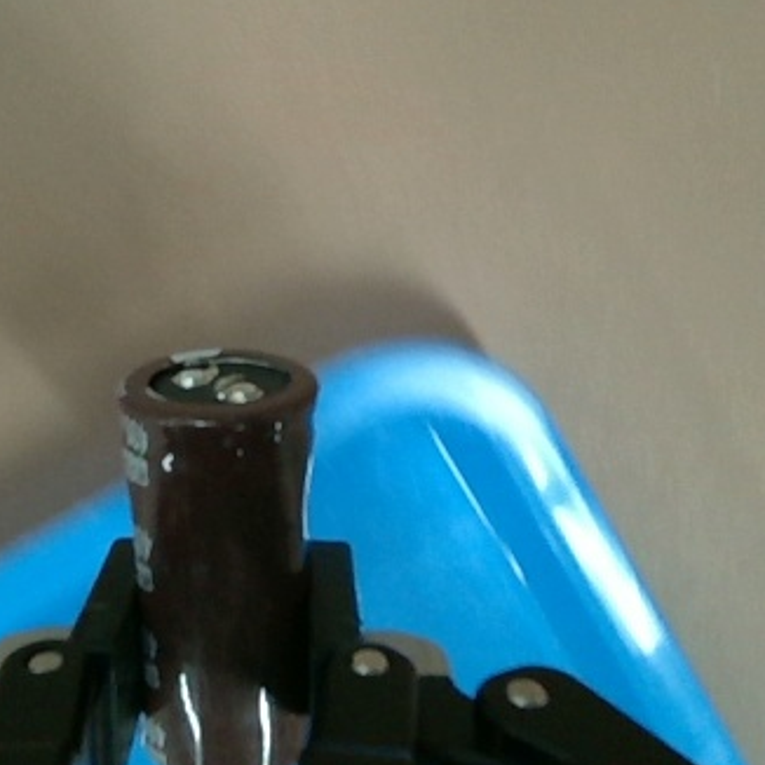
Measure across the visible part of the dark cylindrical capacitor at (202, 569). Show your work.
Real size ≈ 2.5 cm
Opposite edges: (137, 569), (301, 569)
Size in pixels = 301 − 137 = 164 px
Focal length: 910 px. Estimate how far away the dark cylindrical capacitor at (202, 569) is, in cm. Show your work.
Distance from the camera = focal length × real size / size in pixels = 910 × 2.5 / 164 = 13.9 cm
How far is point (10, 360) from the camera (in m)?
0.224
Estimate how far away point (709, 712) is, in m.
0.214
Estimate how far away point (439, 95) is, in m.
0.216
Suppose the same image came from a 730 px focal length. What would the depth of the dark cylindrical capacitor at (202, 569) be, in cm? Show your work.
Distance from the camera = focal length × real size / size in pixels = 730 × 2.5 / 164 = 11.1 cm
